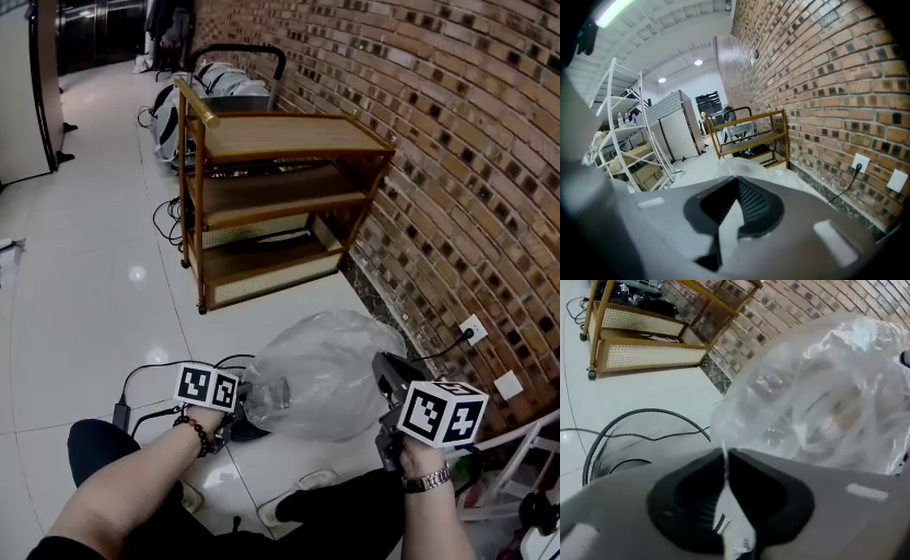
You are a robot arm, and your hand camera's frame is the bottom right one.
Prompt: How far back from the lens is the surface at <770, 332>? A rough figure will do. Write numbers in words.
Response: Six hundred fifty-one millimetres.

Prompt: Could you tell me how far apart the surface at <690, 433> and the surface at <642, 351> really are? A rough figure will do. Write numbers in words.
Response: Three hundred ninety-five millimetres.

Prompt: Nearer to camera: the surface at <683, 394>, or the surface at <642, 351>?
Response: The surface at <642, 351>.

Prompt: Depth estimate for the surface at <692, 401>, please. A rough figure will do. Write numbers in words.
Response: Six hundred seventy-six millimetres.

